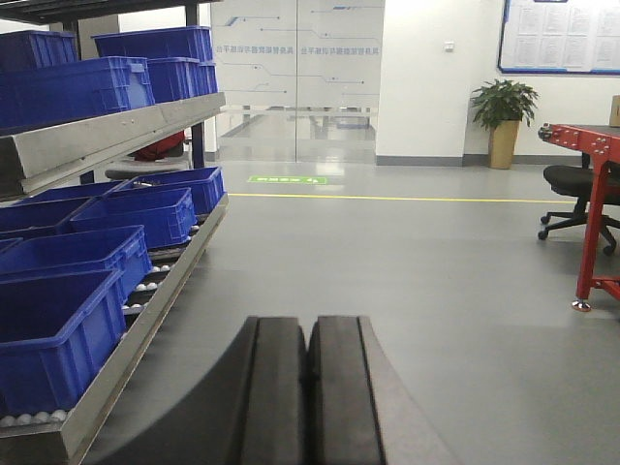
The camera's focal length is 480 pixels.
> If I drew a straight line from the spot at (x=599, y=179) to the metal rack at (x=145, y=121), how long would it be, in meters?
roughly 1.83m
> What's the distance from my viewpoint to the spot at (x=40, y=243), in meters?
1.37m or so.
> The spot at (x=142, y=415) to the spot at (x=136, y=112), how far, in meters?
That's roughly 0.92m.
